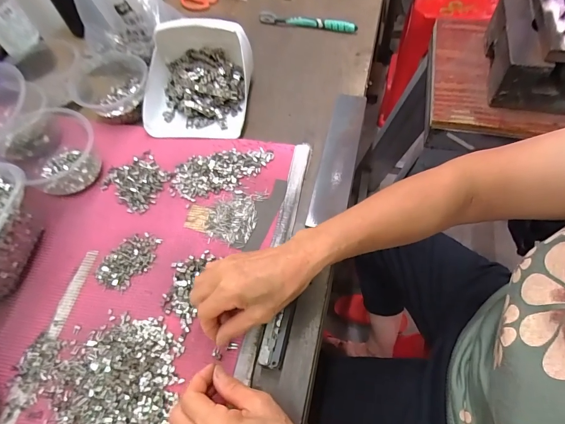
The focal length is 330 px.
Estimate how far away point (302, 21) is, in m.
0.620
